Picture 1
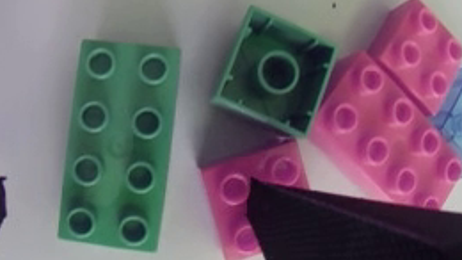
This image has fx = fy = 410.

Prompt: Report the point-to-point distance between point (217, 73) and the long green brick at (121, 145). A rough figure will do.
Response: 4 cm.

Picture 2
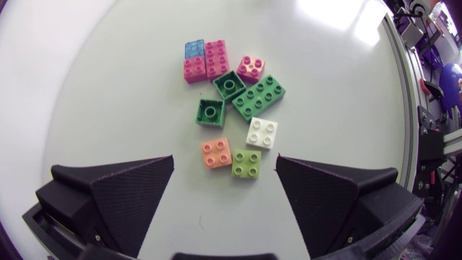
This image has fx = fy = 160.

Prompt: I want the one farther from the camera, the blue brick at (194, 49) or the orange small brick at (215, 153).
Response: The blue brick.

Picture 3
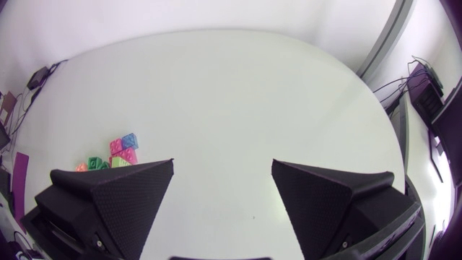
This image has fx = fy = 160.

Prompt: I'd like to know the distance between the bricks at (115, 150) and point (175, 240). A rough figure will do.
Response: 22 cm.

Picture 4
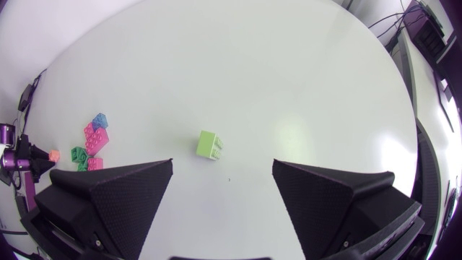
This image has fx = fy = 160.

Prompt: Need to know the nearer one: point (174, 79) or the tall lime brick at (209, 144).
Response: The tall lime brick at (209, 144).

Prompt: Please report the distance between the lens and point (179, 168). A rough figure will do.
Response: 25 cm.

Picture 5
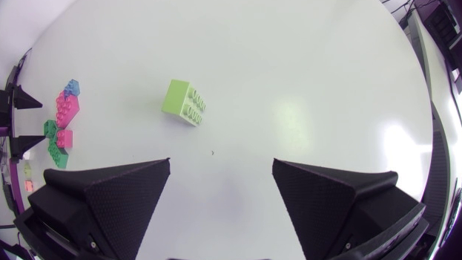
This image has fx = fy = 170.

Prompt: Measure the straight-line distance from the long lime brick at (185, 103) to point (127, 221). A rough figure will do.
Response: 11 cm.

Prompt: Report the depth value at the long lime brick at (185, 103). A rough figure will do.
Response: 14 cm.

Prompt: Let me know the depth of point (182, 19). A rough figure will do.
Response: 22 cm.

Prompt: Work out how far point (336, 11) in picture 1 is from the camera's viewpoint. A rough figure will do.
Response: 15 cm.

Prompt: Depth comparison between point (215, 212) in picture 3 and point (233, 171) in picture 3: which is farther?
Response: Point (233, 171) in picture 3.

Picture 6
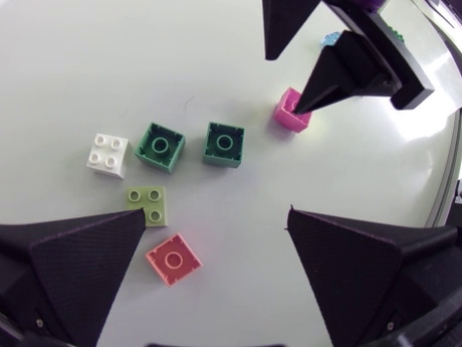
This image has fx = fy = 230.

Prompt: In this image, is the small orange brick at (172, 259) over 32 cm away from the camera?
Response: No.

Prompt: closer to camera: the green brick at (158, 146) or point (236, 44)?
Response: The green brick at (158, 146).

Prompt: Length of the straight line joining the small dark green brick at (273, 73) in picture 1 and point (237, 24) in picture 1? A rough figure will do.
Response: 3 cm.

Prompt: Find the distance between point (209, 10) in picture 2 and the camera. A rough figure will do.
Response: 28 cm.

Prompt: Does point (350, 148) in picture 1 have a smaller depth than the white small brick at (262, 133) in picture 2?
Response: Yes.

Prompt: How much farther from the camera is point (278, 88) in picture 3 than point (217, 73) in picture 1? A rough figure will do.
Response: 27 cm.

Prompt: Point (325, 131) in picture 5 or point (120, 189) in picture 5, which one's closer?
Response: Point (120, 189) in picture 5.

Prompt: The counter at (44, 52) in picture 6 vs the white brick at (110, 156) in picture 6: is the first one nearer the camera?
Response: No.

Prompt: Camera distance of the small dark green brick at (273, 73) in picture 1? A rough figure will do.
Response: 13 cm.

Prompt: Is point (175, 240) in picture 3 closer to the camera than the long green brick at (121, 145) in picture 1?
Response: No.

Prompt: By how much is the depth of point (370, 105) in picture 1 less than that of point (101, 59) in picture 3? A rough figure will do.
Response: 37 cm.

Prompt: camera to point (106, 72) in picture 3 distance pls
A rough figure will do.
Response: 46 cm.

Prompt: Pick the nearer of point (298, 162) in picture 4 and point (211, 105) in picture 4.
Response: Point (298, 162) in picture 4.

